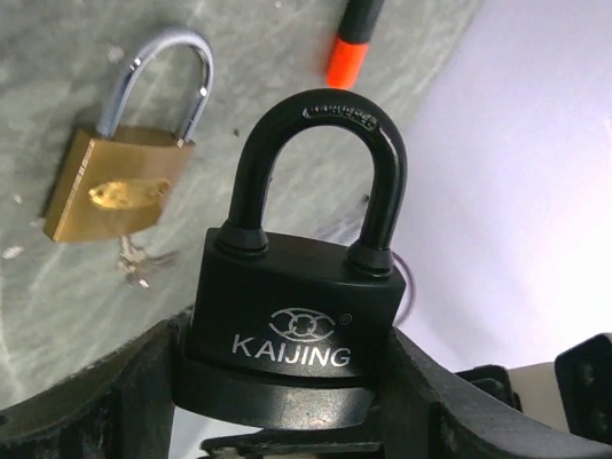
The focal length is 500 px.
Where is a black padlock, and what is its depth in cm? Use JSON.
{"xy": [299, 297], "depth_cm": 12.2}
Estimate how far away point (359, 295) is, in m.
0.124
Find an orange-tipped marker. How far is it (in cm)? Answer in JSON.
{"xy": [339, 77], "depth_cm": 32.9}
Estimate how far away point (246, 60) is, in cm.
25.6
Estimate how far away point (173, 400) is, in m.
0.126
